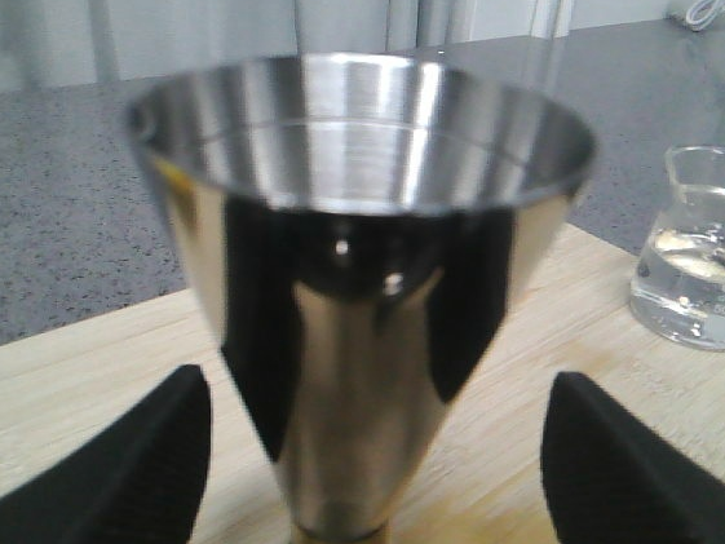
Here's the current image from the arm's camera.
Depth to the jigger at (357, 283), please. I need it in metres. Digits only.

0.050

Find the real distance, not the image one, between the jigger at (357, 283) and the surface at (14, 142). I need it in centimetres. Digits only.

39.9

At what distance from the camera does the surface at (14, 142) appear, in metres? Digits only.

0.383

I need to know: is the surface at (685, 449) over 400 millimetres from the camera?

no

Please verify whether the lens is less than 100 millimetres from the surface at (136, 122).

yes

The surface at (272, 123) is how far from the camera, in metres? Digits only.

0.076

